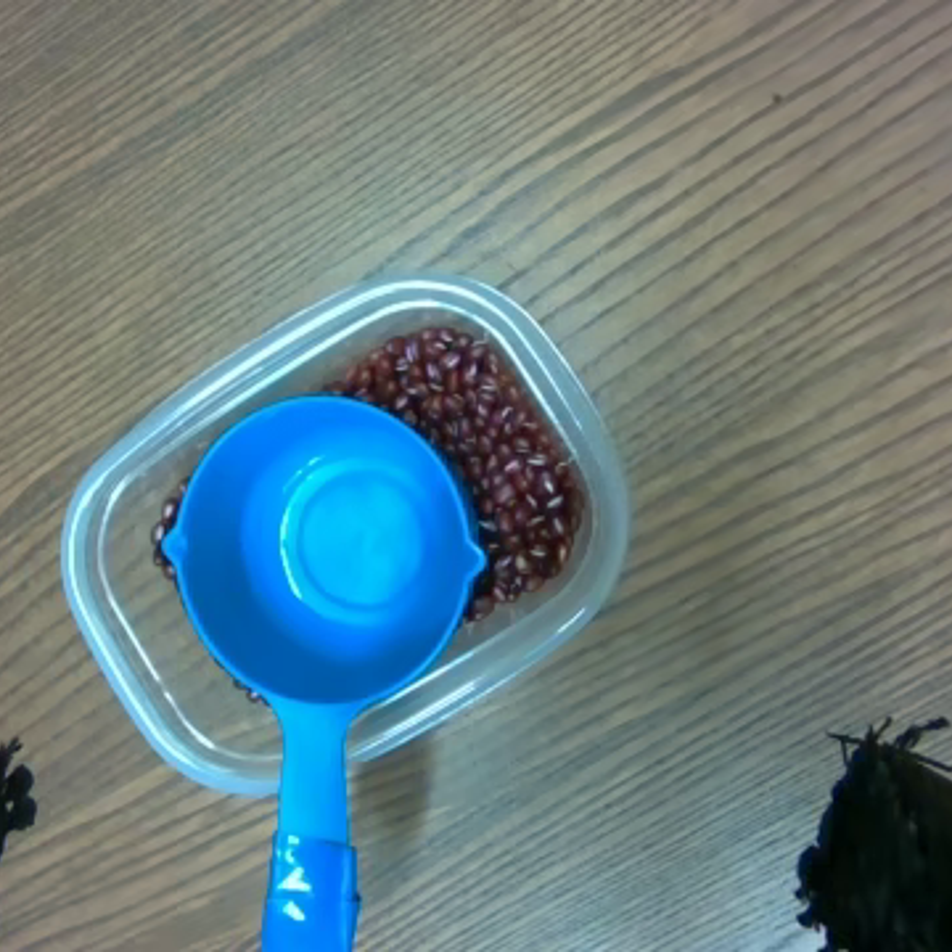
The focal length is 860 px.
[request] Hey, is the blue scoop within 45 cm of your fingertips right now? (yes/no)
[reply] Yes
